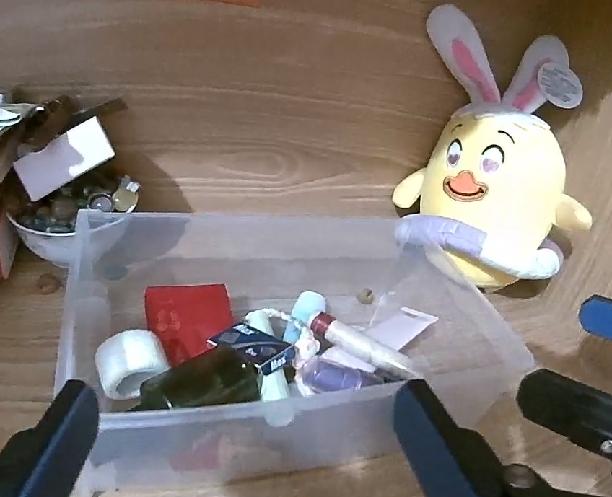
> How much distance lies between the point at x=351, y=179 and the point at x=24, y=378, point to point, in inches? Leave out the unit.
14
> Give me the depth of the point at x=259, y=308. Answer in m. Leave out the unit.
0.34
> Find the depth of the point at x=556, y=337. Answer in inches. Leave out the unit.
16
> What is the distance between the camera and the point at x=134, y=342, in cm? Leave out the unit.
22
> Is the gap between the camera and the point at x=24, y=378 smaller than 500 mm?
Yes
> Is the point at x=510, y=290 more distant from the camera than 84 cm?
No
